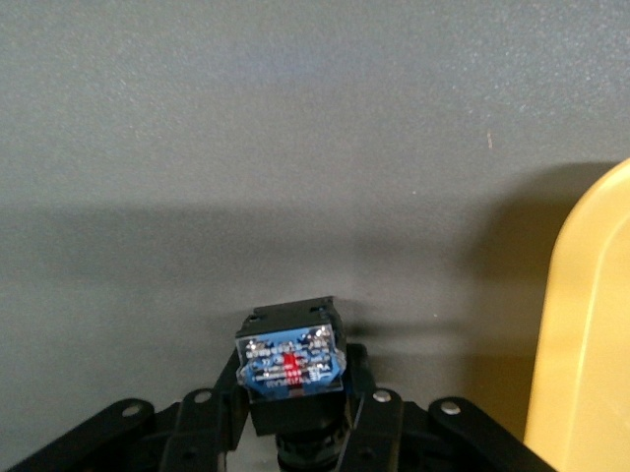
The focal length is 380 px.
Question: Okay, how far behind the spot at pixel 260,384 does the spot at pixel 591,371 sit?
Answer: 2.1 centimetres

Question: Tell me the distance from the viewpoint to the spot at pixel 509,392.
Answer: 15.7 centimetres

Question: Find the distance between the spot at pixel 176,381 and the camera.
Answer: 16.4 centimetres

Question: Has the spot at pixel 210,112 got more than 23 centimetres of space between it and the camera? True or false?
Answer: false

